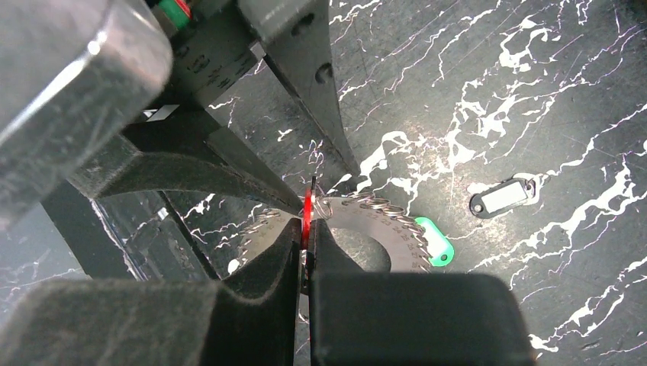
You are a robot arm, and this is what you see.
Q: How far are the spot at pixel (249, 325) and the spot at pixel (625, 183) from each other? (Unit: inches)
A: 12.2 inches
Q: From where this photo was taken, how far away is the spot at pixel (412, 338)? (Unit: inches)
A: 1.2 inches
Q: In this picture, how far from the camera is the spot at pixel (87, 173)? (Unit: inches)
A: 3.4 inches
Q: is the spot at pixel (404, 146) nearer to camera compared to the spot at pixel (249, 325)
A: nope
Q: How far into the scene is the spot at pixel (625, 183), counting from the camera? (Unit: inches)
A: 9.7 inches
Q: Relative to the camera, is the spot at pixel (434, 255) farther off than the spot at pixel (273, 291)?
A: yep
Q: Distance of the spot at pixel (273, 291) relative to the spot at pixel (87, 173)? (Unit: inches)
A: 2.4 inches
